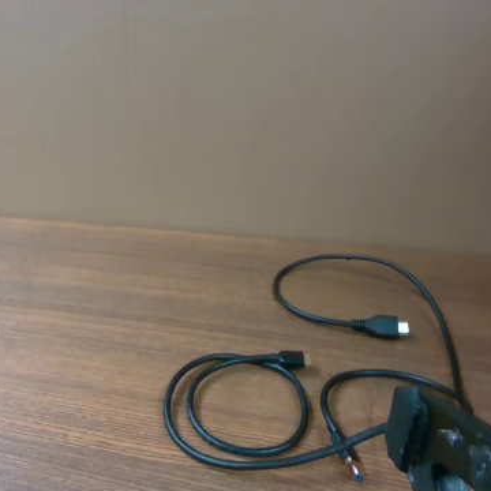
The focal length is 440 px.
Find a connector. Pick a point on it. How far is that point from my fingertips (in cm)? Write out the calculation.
Where the fingertips would meet: at (185, 407), depth ≈ 9.5 cm
Connector: at (383, 326), depth ≈ 41.4 cm
Ahead = object depth - fingertip depth = 41.4 - 9.5 = 31.9 cm
Right of the fingertips ≈ 18.6 cm
Down from the fingertips ≈ 4.2 cm
Straight-line distance = sqrt(ahead^2 + right^2 + down^2) = sqrt(31.9^2 + 18.6^2 + 4.2^2) = 37.2 cm
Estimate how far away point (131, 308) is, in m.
0.462
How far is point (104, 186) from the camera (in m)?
0.648
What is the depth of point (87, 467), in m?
0.293
